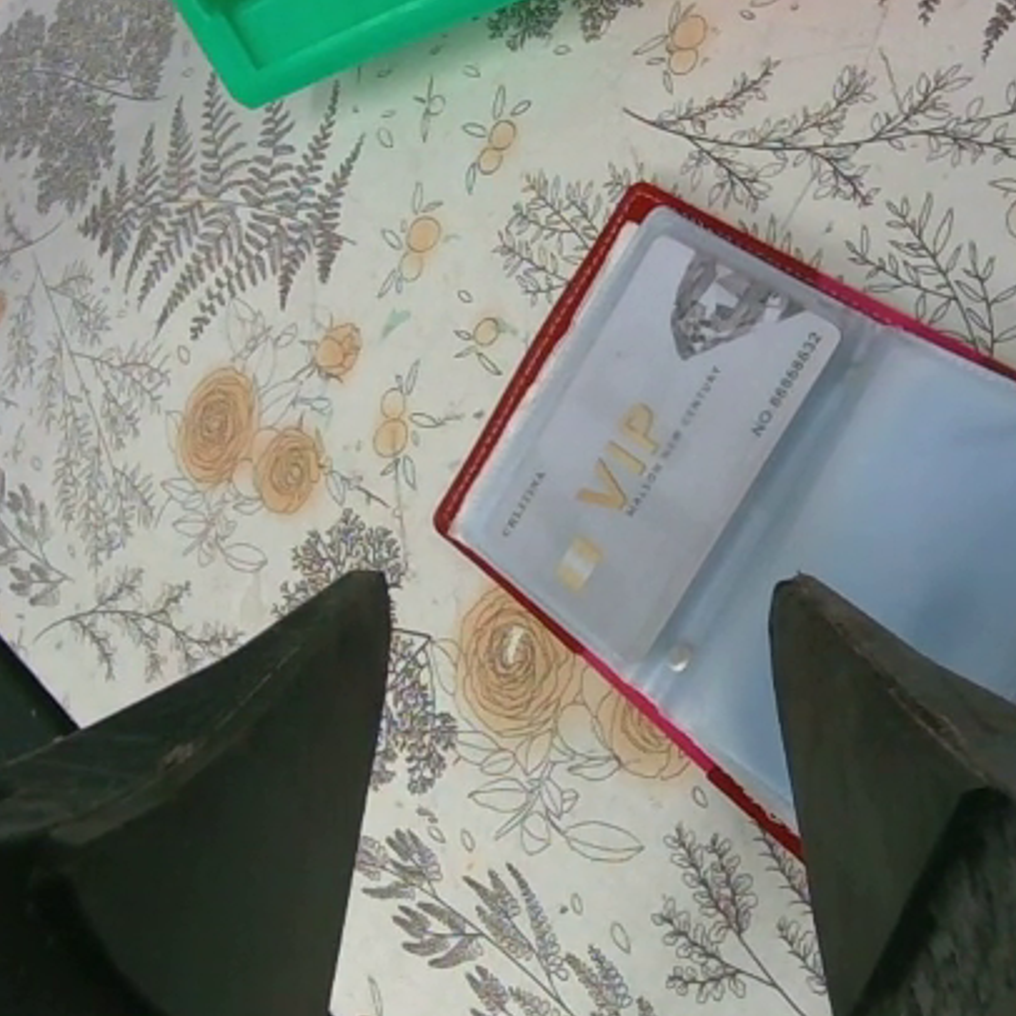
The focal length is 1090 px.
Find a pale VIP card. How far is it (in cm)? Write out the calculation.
Pixel: (599, 516)
Opposite edges: (539, 605), (746, 274)
Size in pixels = sqrt((746 - 539)**2 + (605 - 274)**2) = 390 px
Real size ~ 8.9 cm
Distance = focal length * real size / size in pixels = 1090 * 8.9 / 390 = 24.9 cm
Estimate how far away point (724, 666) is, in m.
0.228
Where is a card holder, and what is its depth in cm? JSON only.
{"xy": [746, 439], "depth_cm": 23.2}
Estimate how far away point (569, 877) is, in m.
0.249
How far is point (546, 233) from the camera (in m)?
0.291
